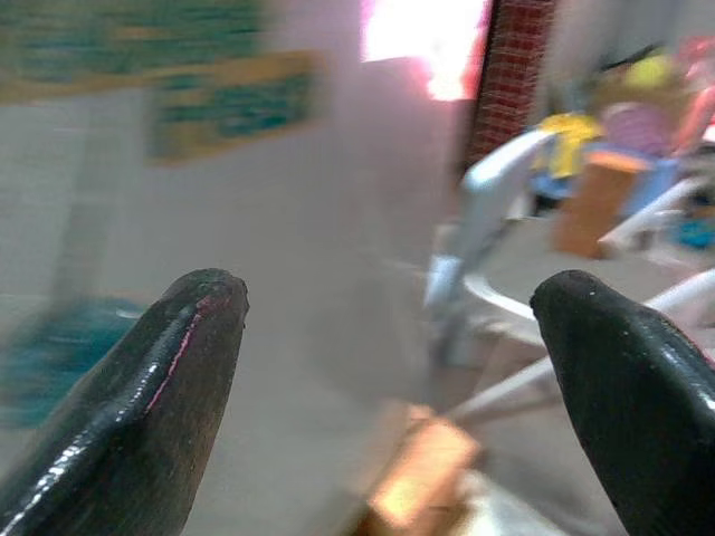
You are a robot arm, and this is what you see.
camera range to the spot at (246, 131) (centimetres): 27.3
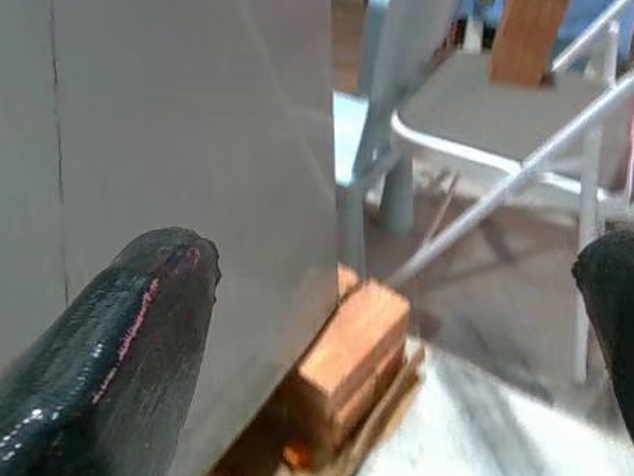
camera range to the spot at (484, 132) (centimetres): 86.2
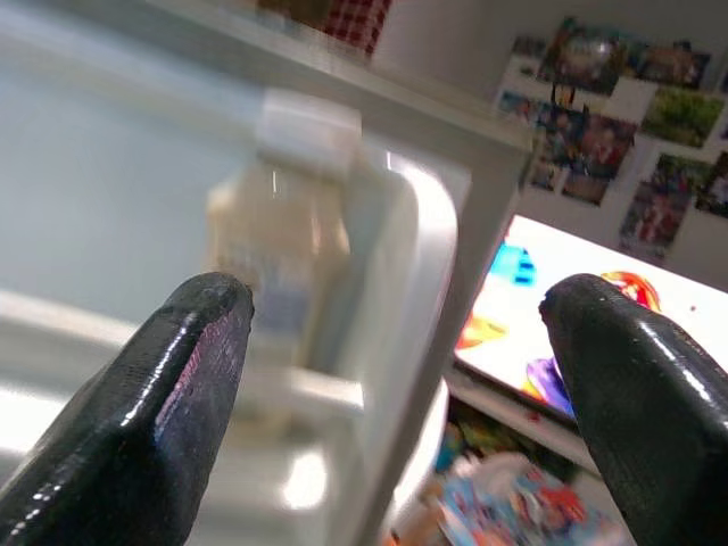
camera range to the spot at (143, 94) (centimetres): 18.0
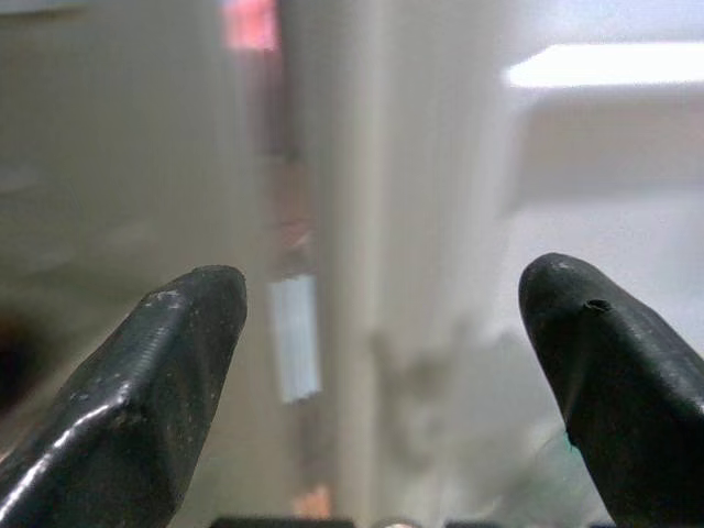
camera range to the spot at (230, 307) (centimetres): 9.3
